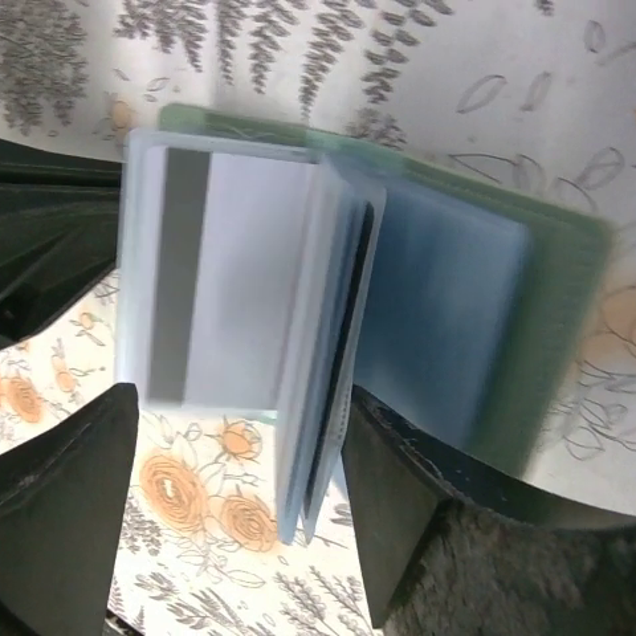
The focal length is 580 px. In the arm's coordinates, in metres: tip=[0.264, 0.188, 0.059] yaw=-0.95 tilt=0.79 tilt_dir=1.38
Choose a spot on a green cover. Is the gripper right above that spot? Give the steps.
Green cover: at (571, 237)
Where the gripper would land: (297, 356)
Gap right in the picture ≈ 0.065 m
Gap up in the picture ≈ 0.039 m
Picture right, in the arm's axes = (cos(yaw), sin(yaw)) = (cos(-0.95), sin(-0.95)) = (0.582, -0.813)
Picture up, in the arm's axes = (-sin(yaw), cos(yaw)) = (0.813, 0.582)
Move = gap right × picture right + gap up × picture up = 0.065 × (0.582, -0.813) + 0.039 × (0.813, 0.582) = (0.070, -0.030) m
Goal = tip + move = (0.264, 0.188) + (0.070, -0.030) = (0.334, 0.158) m
Distance to move = √(0.070² + (-0.030)²) = 0.076 m
Lined up (within 0.02 m)? 0.076 ≥ 0.02, so no
